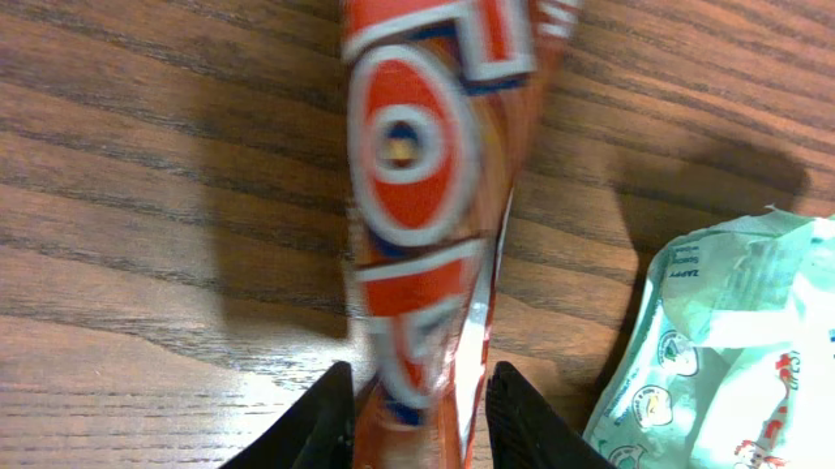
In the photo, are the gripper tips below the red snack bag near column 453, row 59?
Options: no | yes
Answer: yes
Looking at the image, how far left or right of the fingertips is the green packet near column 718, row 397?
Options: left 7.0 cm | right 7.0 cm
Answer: right 7.0 cm
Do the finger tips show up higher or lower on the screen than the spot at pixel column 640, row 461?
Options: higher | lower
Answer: higher
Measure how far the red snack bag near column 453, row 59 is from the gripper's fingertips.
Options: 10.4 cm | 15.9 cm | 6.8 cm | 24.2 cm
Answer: 6.8 cm
